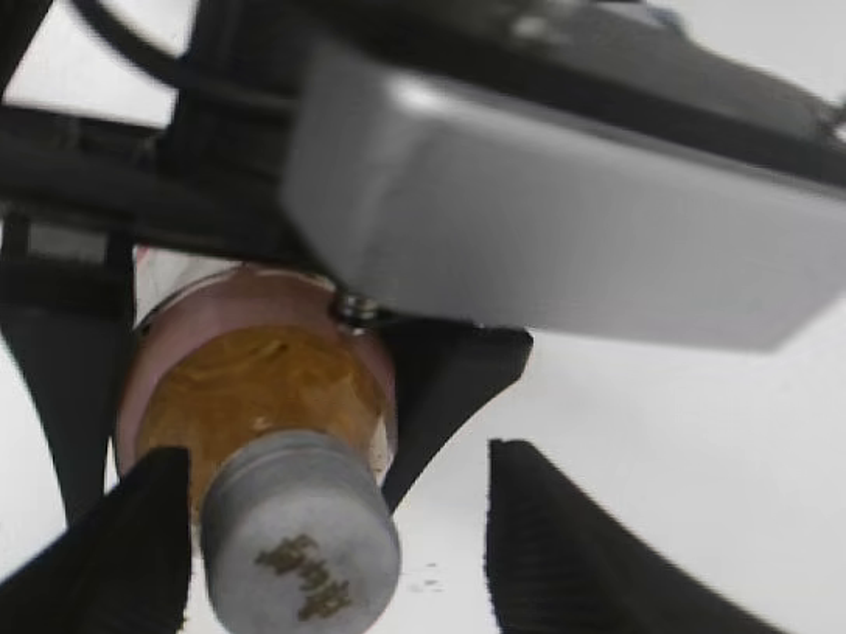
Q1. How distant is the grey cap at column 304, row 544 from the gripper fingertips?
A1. 0.6in

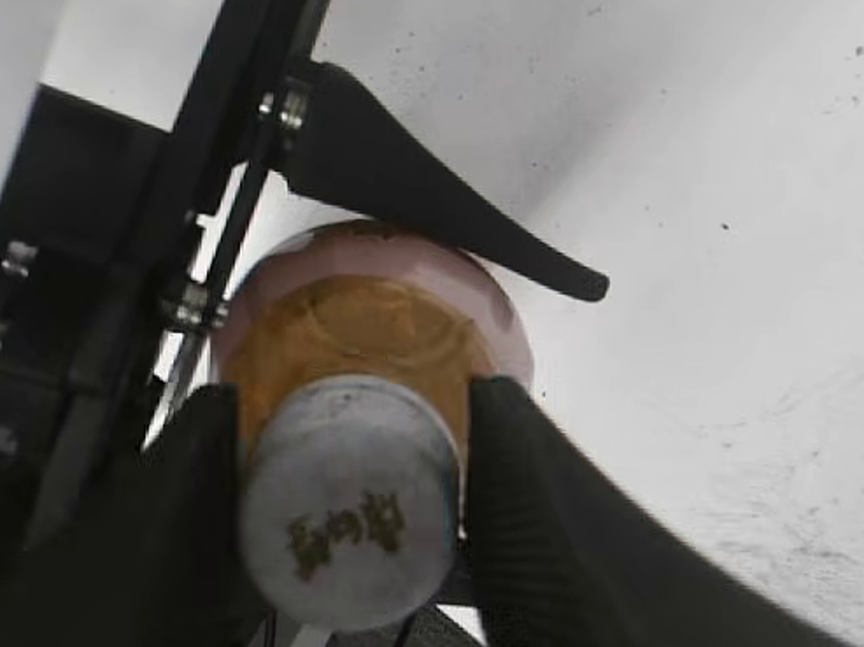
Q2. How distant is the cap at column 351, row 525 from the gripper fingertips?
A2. 0.7in

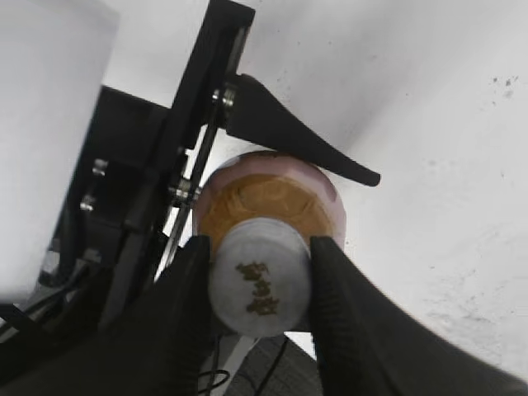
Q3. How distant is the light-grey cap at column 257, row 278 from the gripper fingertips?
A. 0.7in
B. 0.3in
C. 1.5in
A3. A

